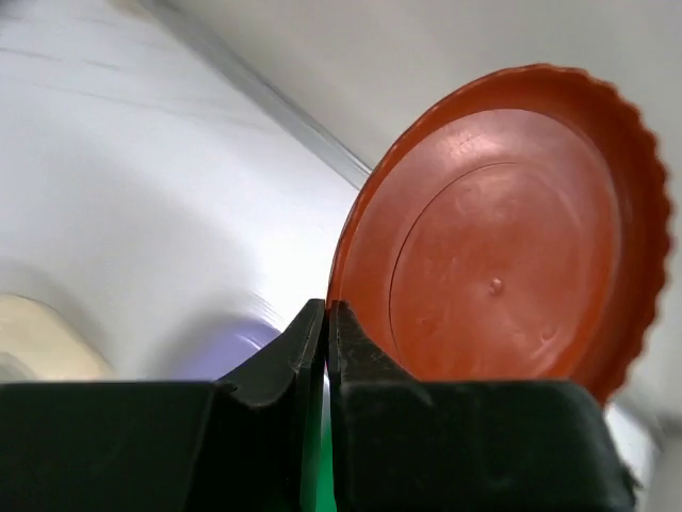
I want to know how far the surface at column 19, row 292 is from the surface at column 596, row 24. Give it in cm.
47.3 cm
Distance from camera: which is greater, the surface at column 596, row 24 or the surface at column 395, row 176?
the surface at column 596, row 24
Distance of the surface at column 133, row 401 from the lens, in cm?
3.3 cm
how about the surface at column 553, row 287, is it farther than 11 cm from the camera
yes
